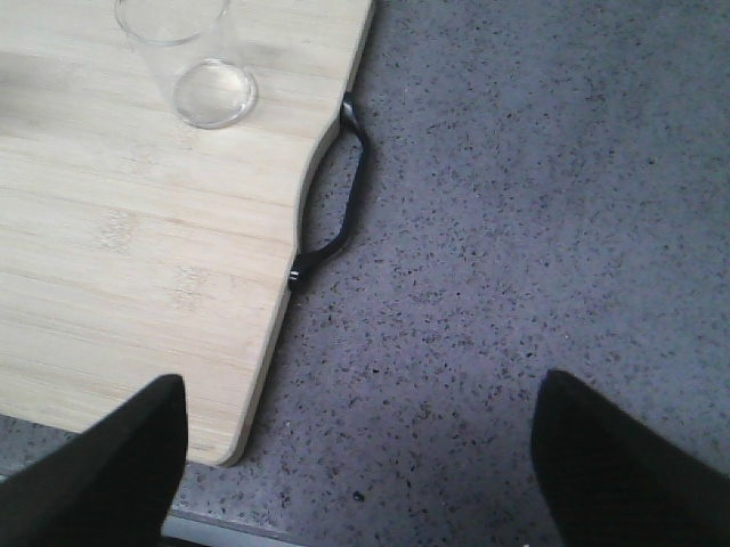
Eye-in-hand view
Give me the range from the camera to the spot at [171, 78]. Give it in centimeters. 25.3 centimeters
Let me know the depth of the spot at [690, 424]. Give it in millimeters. 241 millimeters
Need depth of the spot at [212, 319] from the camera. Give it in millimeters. 243 millimeters
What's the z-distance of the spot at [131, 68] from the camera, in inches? 11.9 inches
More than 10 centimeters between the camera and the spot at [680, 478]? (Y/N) N
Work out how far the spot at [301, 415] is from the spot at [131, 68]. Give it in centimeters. 20.6 centimeters
